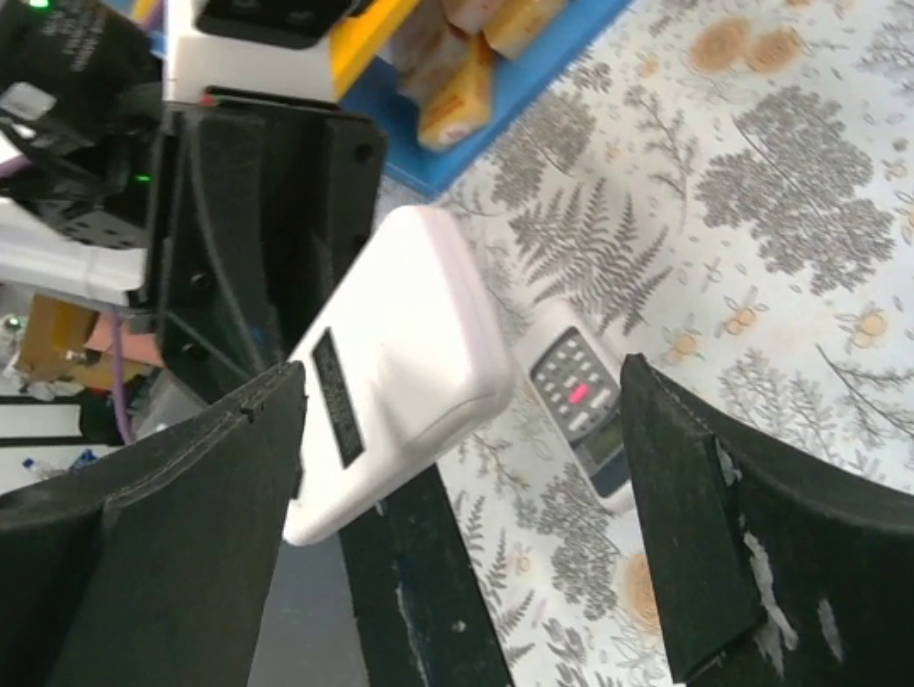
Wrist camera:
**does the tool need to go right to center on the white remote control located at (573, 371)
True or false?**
true

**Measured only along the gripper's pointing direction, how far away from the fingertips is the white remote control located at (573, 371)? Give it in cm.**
Estimated 13.8 cm.

